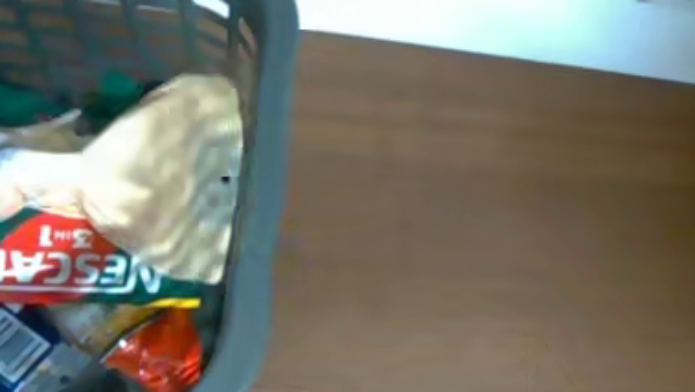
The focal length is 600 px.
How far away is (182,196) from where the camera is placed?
0.457 meters

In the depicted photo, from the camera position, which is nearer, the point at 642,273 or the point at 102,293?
the point at 102,293

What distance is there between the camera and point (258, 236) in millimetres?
301

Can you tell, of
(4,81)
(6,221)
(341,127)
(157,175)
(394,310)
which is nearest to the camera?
(6,221)

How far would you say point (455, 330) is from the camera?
1.881 ft

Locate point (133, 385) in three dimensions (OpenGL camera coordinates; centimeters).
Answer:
(-15.3, -13.7, -45.9)

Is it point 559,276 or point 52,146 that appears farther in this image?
point 559,276

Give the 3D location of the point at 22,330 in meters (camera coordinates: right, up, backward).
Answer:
(-0.217, -0.091, -0.437)

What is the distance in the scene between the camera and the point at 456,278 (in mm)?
594

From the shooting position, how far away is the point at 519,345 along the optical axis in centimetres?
57.4

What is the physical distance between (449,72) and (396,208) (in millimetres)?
190

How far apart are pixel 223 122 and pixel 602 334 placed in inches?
16.69

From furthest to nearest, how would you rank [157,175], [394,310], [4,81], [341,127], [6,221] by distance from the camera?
[341,127] > [394,310] > [4,81] > [157,175] > [6,221]

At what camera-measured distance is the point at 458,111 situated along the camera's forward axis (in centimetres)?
67.4

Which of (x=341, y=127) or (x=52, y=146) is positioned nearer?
(x=52, y=146)

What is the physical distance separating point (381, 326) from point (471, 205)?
16.4 centimetres

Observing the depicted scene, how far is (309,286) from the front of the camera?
57.6cm

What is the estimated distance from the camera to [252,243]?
0.979ft

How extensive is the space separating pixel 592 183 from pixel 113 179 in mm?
498

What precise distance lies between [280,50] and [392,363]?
0.328 m

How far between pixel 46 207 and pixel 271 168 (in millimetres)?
189

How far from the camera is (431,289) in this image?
1.925 ft

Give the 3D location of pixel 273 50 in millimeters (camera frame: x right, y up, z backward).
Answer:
(-40, 82, -342)
